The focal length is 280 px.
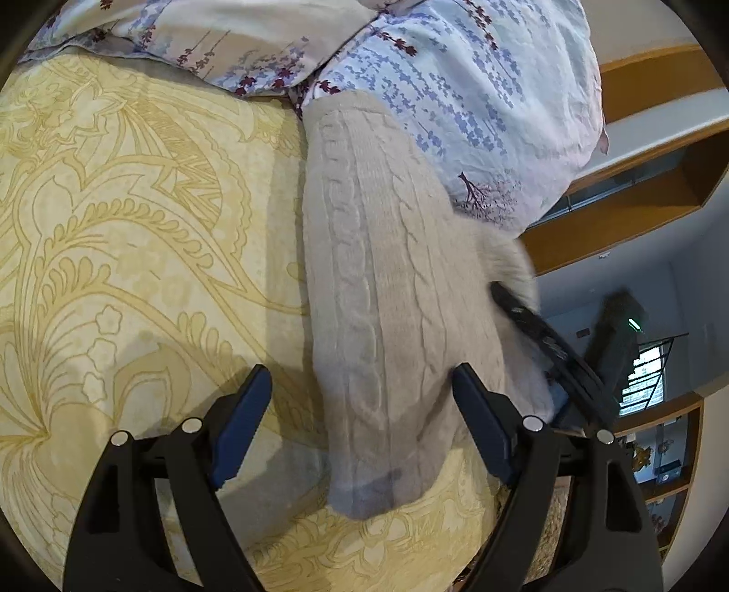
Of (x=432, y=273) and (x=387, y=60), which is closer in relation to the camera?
(x=432, y=273)

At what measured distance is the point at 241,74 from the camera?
13.2 cm

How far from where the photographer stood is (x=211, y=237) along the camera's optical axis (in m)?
0.113

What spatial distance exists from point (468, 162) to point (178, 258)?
0.822 feet

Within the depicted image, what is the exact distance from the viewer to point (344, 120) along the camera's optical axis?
148 millimetres

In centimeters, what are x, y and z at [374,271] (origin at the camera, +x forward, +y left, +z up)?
(11.8, -0.5, 1.1)

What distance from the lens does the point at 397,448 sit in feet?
0.338

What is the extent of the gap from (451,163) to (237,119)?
187 millimetres

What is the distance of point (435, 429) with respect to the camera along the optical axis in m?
0.113

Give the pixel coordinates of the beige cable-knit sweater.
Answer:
(378,292)

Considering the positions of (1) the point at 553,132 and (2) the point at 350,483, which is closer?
(2) the point at 350,483

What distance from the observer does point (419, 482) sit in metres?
0.107

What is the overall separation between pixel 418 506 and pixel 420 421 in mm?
101

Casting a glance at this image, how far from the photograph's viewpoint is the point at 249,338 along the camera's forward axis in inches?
4.48

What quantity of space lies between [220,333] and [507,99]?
285 mm

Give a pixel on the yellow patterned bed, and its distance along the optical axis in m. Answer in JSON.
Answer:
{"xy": [137, 228], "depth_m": 0.086}

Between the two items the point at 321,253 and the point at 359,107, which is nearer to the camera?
the point at 321,253

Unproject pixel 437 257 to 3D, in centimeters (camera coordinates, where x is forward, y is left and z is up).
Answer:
(13.6, -3.7, 2.0)

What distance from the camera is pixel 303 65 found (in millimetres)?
149
